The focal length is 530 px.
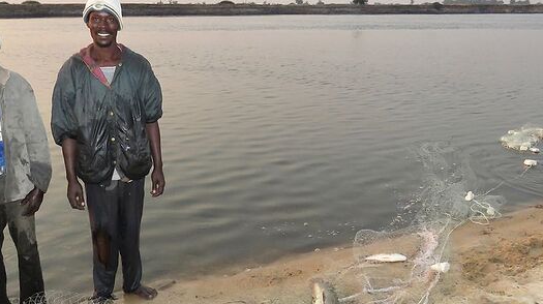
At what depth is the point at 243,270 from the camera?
17.9 ft

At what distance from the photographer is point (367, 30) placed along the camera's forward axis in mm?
47371

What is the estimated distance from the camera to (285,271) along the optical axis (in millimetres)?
5275

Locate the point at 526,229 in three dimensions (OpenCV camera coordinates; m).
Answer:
(2.93, 0.88, 6.04)

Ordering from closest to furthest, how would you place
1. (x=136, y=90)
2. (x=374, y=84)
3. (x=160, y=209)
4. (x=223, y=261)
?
(x=136, y=90) → (x=223, y=261) → (x=160, y=209) → (x=374, y=84)

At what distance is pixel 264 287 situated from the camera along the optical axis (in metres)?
4.89

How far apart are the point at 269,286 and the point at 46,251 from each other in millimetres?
2503

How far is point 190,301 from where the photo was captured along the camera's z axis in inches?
183

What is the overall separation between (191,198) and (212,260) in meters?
1.53

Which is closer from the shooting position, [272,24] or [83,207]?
[83,207]

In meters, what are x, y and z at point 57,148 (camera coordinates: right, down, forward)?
(-3.59, -0.06, 8.83)

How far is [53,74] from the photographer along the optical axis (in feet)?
56.0

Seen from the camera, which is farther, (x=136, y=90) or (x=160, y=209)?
(x=160, y=209)

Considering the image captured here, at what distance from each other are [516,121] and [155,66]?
1319cm

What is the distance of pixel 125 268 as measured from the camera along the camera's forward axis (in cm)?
436

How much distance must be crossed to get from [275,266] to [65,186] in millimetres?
3403

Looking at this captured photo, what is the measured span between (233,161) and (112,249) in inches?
175

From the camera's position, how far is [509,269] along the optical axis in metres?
4.51

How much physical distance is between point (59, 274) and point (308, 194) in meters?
3.35

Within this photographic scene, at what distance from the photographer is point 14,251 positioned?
17.9 feet

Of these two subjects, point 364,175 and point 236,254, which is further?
point 364,175

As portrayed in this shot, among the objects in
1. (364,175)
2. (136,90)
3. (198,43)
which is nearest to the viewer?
(136,90)

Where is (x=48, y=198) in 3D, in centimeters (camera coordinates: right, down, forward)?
(-289, 60, 682)
